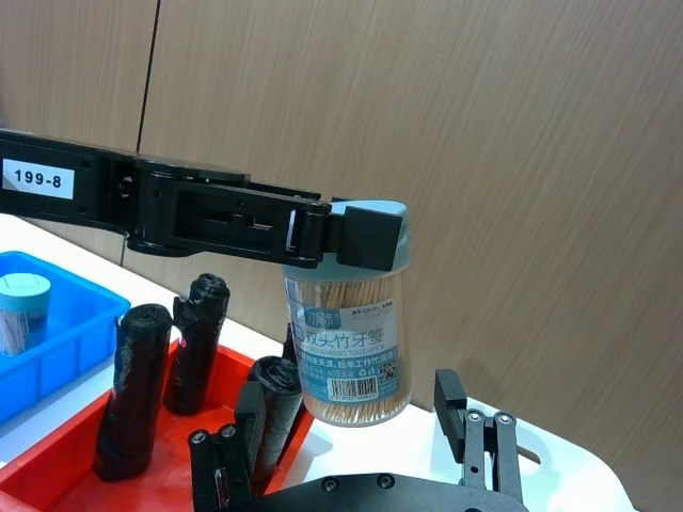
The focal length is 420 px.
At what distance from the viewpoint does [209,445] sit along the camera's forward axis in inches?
5.17

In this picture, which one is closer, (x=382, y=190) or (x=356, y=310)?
(x=356, y=310)

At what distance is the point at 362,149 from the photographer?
54.5cm

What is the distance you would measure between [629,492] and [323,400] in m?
0.620

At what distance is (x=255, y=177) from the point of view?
0.598 metres

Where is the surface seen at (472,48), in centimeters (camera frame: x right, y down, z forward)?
(15.3, -23.9, 47.9)

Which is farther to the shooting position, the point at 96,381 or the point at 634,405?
the point at 634,405

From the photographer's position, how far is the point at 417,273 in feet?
1.857

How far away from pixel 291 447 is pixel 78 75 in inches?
24.68

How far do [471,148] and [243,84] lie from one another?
313 mm

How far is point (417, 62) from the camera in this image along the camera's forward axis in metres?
0.500

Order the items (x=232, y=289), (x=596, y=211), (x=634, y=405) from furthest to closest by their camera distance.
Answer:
1. (x=232, y=289)
2. (x=634, y=405)
3. (x=596, y=211)

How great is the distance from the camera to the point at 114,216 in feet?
0.434

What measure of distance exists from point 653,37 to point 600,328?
326mm

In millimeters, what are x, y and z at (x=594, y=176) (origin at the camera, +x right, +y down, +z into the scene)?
(292, -91, 476)

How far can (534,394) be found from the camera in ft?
1.848

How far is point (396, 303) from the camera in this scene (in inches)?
6.00

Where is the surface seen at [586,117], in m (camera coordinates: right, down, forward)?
(0.275, -0.155, 0.464)

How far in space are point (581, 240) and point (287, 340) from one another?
0.364 metres

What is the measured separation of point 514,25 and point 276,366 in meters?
0.441

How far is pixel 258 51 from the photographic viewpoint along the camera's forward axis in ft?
1.809

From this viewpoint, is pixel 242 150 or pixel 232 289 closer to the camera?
pixel 242 150

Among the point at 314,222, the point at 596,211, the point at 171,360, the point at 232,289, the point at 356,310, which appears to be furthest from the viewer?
the point at 232,289
